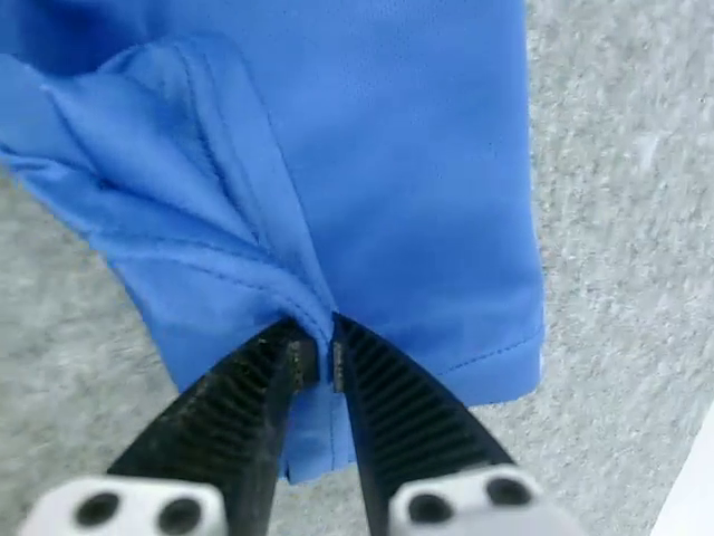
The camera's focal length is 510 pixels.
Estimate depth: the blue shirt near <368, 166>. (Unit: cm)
14.4 centimetres.
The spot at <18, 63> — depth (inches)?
4.1 inches.
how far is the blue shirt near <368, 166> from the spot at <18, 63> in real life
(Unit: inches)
3.3 inches.
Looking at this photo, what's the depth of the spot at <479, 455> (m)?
0.086 metres.
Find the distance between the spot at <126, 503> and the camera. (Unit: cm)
7.2 centimetres.
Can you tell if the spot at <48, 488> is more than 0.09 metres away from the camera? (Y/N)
Y.
